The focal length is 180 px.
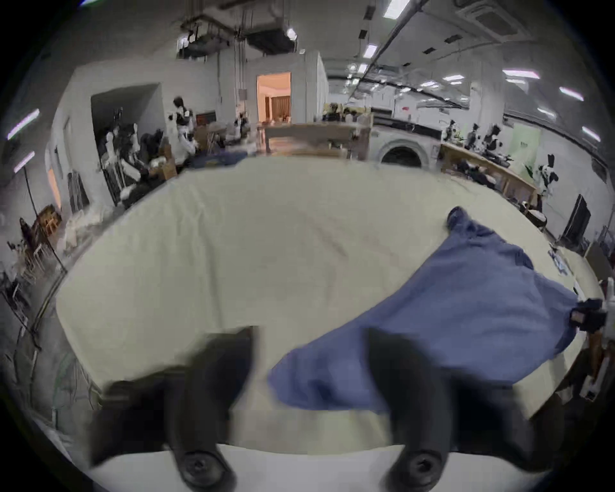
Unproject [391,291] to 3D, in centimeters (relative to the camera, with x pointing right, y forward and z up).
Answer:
(12.4, 24.8, -6.6)

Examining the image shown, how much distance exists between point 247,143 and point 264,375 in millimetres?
4119

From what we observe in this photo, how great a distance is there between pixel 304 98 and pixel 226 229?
247.29 inches

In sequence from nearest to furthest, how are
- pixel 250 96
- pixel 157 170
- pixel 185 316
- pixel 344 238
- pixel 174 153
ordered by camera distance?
pixel 185 316 < pixel 344 238 < pixel 157 170 < pixel 174 153 < pixel 250 96

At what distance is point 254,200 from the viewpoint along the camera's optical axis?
46.6cm

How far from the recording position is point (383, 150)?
46.31 inches

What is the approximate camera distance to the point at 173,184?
629 millimetres

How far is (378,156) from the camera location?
1219 mm

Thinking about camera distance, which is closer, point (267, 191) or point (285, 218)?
point (285, 218)

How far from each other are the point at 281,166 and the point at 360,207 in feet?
1.506

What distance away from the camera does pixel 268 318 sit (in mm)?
217

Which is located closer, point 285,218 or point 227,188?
point 285,218

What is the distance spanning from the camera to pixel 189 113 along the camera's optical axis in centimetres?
231.8

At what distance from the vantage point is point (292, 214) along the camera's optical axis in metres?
0.406

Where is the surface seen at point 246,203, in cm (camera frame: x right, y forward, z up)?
(-16.1, 45.2, 11.3)

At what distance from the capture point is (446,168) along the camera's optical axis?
1169mm

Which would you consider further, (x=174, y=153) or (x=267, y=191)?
(x=174, y=153)

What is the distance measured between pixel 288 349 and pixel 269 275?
11.7 cm

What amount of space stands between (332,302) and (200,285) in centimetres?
20.1

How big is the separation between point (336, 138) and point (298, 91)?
5088 mm

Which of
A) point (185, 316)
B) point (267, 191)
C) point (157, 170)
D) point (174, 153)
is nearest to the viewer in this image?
point (185, 316)

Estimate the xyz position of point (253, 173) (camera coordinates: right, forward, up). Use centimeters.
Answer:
(-21.4, 66.5, 29.0)

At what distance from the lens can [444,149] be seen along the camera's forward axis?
1.052m
